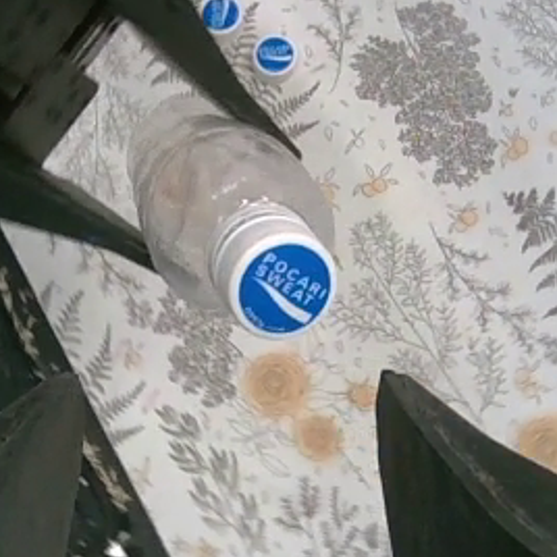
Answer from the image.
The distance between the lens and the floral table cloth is 52.8 centimeters.
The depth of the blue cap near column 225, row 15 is 54.3 centimeters.
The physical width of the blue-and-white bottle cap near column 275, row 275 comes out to 2.8 centimeters.
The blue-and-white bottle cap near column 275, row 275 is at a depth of 20.5 centimeters.
